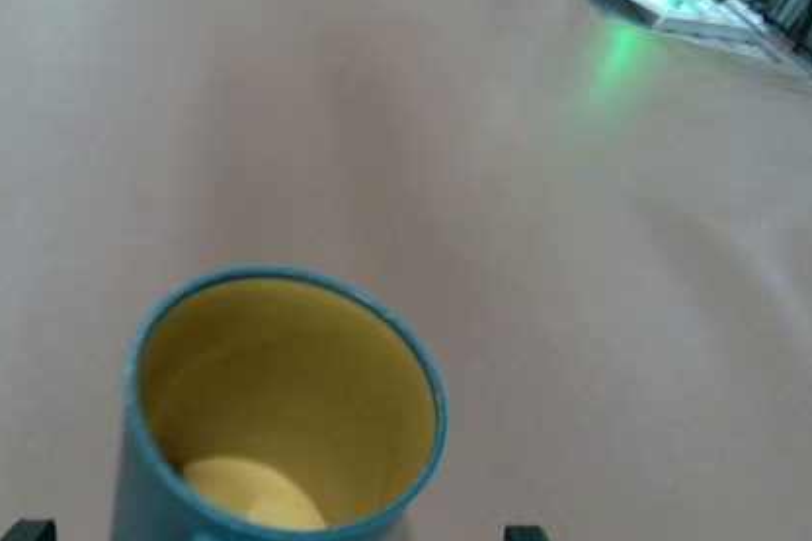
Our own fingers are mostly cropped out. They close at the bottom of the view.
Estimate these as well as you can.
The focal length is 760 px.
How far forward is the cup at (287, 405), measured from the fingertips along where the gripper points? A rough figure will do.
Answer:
8 cm.
